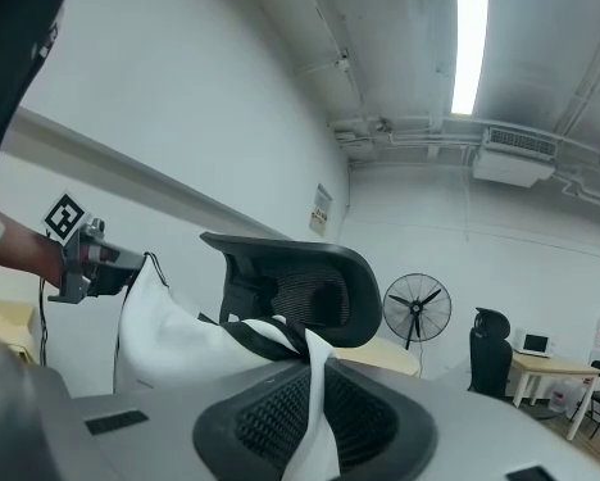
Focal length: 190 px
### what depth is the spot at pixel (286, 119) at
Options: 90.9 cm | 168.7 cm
168.7 cm

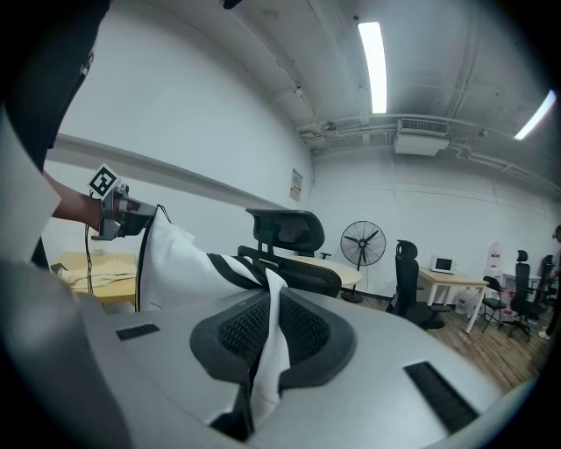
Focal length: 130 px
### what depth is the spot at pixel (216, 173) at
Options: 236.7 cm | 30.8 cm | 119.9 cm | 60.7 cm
119.9 cm

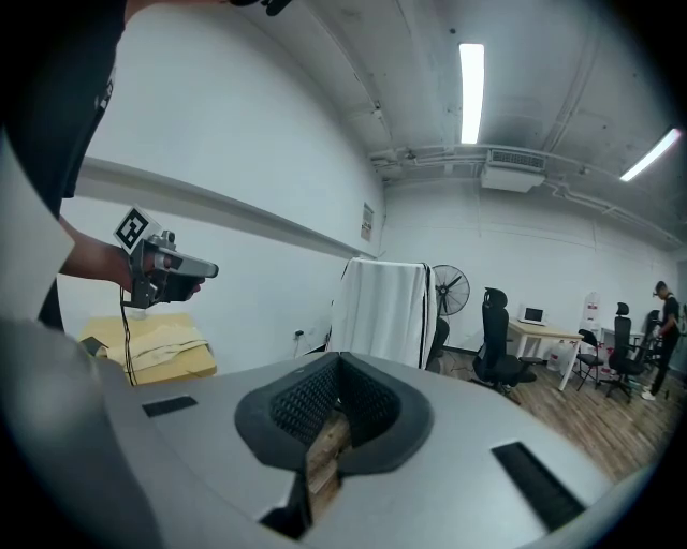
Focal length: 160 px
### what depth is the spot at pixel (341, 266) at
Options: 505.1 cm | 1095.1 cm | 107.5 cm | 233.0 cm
233.0 cm

